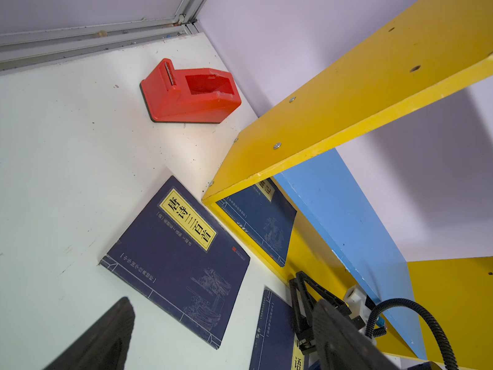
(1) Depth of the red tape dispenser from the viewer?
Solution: 30.6cm
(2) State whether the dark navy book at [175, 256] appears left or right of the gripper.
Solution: left
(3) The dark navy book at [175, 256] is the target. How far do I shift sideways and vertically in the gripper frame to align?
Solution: 6.4cm left, 11.4cm down
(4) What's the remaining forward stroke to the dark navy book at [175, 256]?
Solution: 14.9cm
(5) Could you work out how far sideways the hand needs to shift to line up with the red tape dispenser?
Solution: 5.4cm left
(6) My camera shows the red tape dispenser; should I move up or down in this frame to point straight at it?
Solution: up
